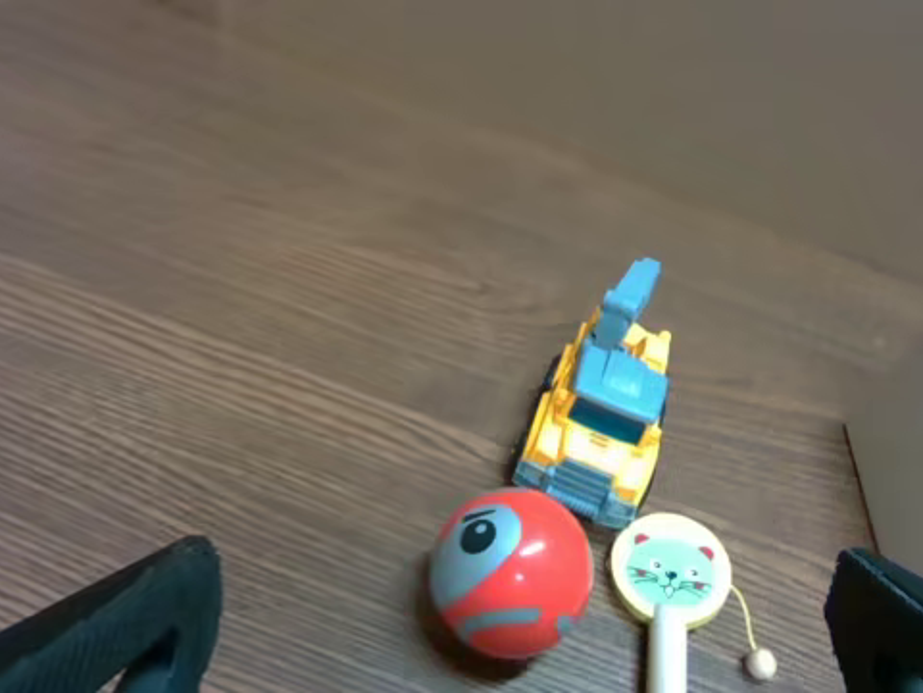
### If a text caption were centered exactly between the cat-face rattle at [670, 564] and the red ball, on which side of the caption would the cat-face rattle be: right or left?
Right.

### Suppose the cat-face rattle is rotated so it points at the red ball. Does it then point right or left in the camera's view?
Left.

